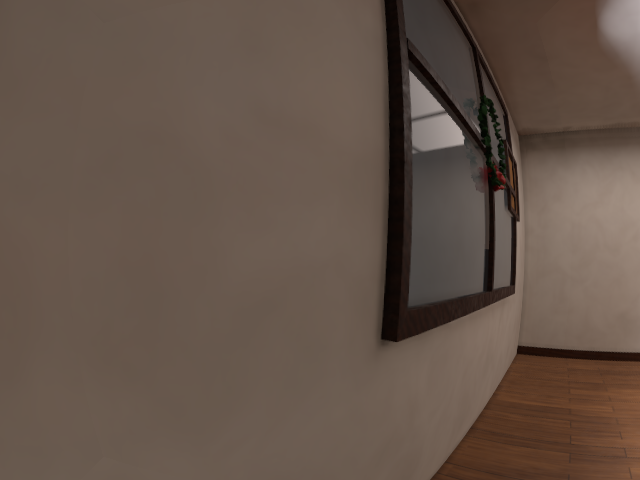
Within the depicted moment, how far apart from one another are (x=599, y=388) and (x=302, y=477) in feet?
10.568

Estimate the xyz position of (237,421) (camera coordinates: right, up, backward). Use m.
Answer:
(-0.145, -0.318, -0.488)

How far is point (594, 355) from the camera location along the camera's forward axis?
9.431 feet

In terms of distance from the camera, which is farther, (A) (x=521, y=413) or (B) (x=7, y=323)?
(A) (x=521, y=413)

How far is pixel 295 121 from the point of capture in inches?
23.67

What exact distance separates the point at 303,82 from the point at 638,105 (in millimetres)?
4323

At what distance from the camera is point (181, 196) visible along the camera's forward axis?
431 millimetres

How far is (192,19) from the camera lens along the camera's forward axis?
41.9 centimetres

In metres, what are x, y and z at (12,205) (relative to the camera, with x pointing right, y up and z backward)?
(-0.361, 0.040, -0.251)

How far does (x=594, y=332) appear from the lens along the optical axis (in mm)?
2944

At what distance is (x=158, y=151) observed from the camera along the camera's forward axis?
15.77 inches

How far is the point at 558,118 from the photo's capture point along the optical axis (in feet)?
10.257

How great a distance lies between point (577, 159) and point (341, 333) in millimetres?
4504

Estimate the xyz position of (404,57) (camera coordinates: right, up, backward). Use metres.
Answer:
(0.269, 0.582, -0.884)

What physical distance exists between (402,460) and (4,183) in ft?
4.471

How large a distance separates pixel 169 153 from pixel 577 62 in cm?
348.6

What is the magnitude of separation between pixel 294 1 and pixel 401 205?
0.585m

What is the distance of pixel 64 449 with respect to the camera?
0.267 meters

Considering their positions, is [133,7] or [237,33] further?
[237,33]

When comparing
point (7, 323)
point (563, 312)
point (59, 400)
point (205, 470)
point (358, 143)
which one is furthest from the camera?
point (563, 312)

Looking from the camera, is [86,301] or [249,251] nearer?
[86,301]

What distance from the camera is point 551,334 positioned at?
3.357 metres

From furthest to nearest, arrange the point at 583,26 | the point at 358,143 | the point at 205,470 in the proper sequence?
the point at 583,26, the point at 358,143, the point at 205,470
